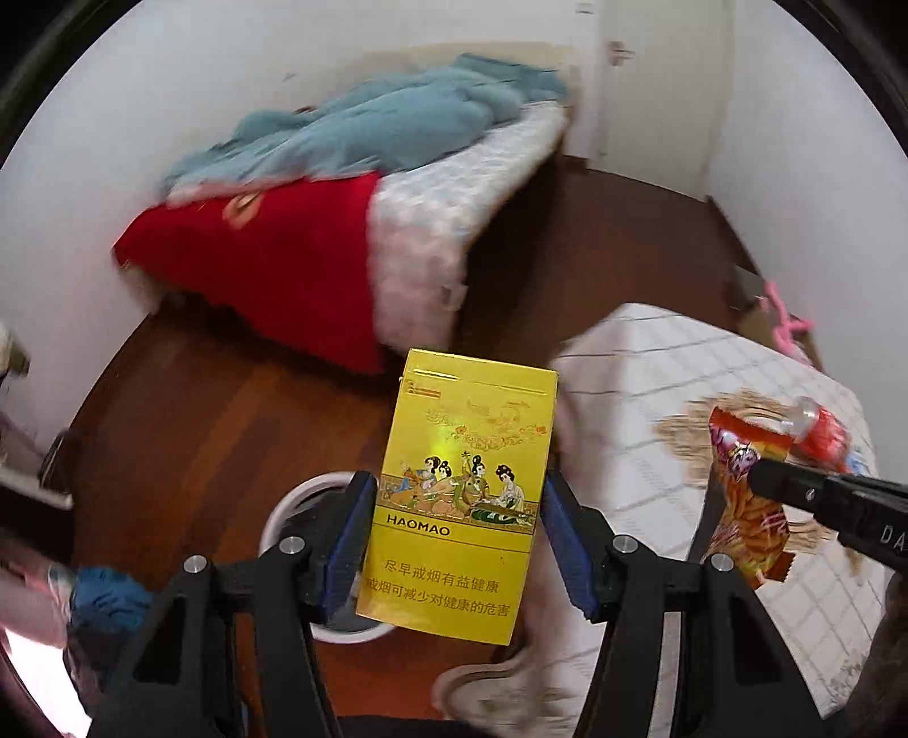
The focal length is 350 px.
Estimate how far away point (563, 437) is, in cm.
52.4
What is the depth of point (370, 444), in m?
0.81
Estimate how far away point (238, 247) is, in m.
0.68
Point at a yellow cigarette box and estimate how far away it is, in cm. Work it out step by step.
Pixel: (460, 500)
Endpoints: (379, 479), (538, 512)
Size in pixels = sqrt((538 - 379)**2 + (512 - 479)**2) = 162 px
Real size ~ 5.7 cm
Distance = focal length * real size / size in pixels = 350 * 5.7 / 162 = 12.3 cm
